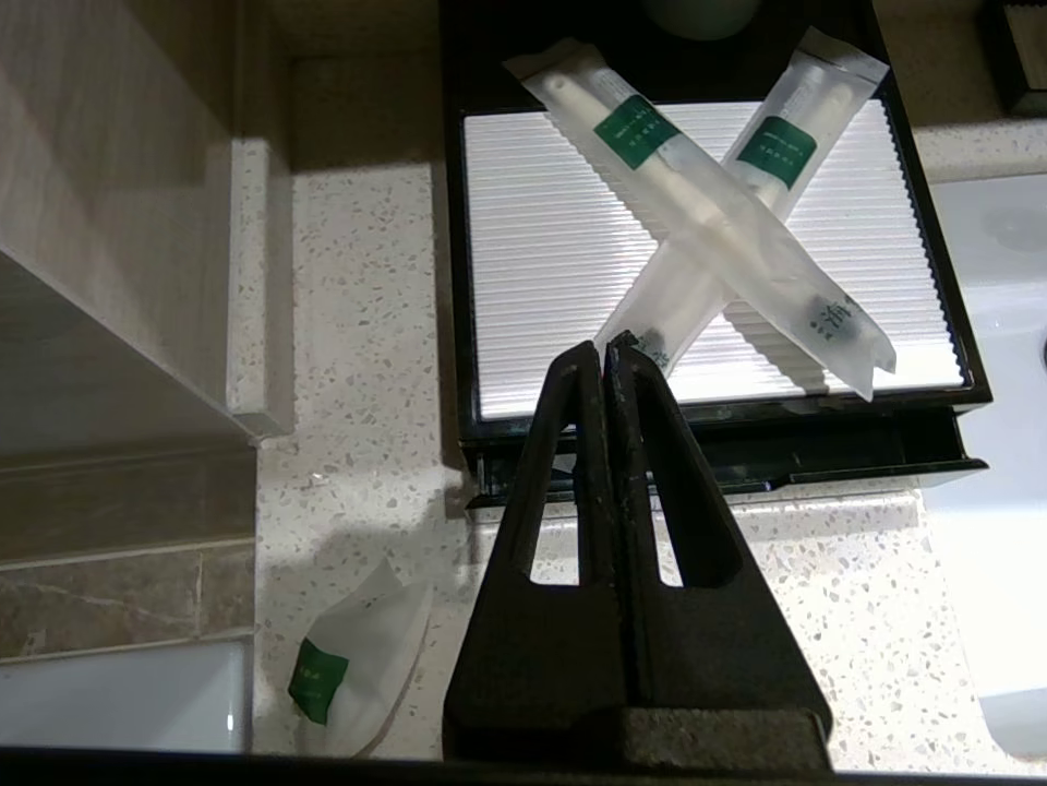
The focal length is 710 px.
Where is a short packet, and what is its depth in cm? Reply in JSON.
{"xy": [357, 655], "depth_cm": 28.1}
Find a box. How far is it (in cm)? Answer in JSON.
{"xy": [498, 274], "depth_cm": 30.1}
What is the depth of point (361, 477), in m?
0.34
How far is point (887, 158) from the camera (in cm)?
32.4
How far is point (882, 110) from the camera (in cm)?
33.2
